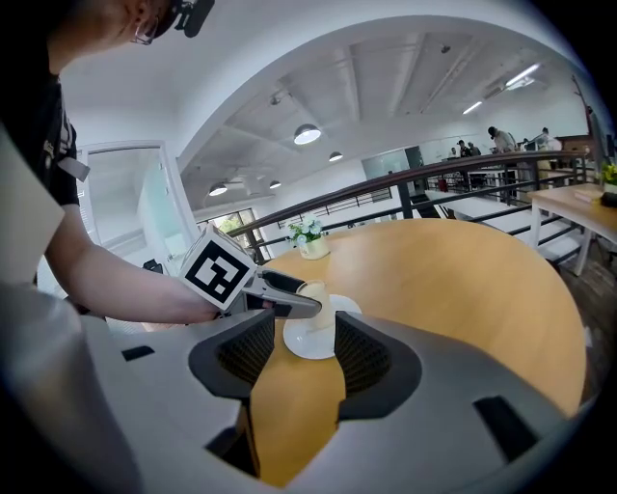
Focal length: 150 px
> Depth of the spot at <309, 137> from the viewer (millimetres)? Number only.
2331
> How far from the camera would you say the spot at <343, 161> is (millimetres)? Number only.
5310
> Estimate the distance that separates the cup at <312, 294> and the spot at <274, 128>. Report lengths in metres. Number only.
4.88
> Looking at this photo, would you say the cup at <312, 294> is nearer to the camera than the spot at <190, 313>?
No
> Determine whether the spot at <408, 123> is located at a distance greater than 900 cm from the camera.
No
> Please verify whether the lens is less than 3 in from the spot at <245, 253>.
No
